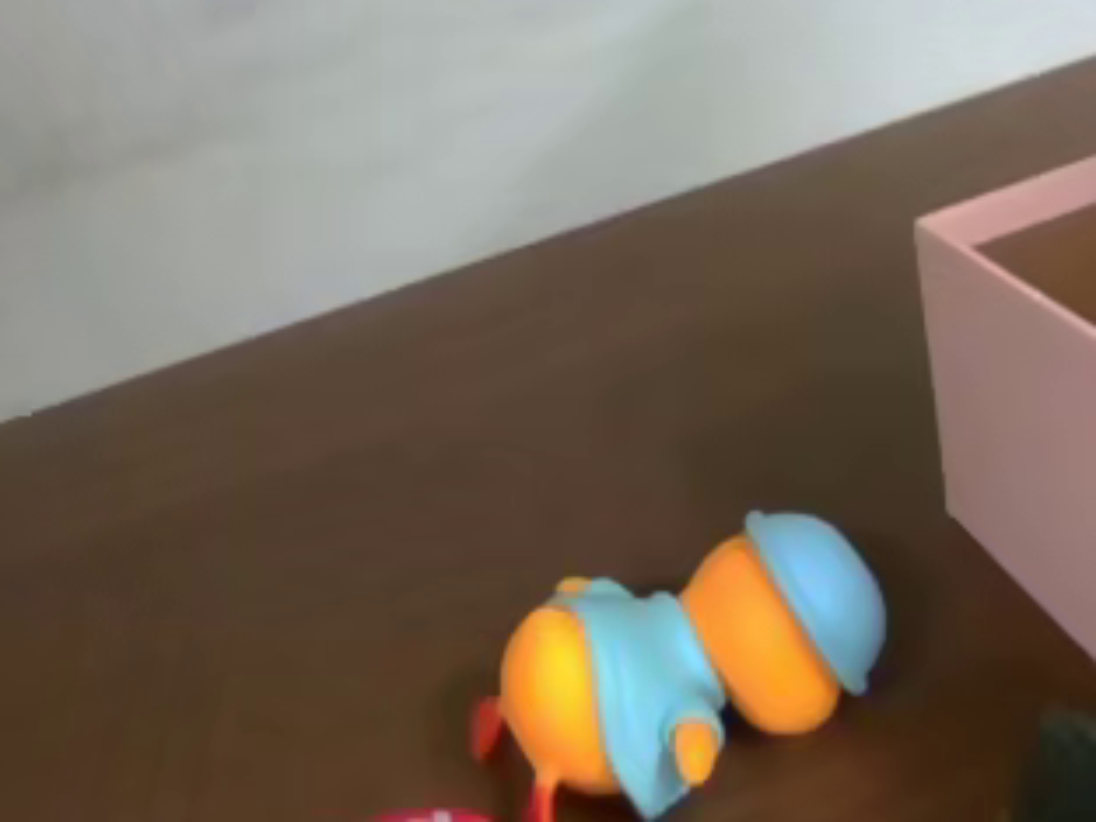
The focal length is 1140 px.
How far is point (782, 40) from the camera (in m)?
0.60
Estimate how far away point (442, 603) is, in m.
0.39
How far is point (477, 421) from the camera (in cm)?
48.9
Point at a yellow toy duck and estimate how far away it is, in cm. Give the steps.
Position in the image: (632, 666)
Edges: (521, 747), (860, 559)
Apparent size = sqrt((860 - 521)**2 + (747 - 559)**2) = 388 px
Real size ~ 10.0 cm
Depth = focal length * real size / apparent size = 1140 * 10.0 / 388 = 29.4 cm
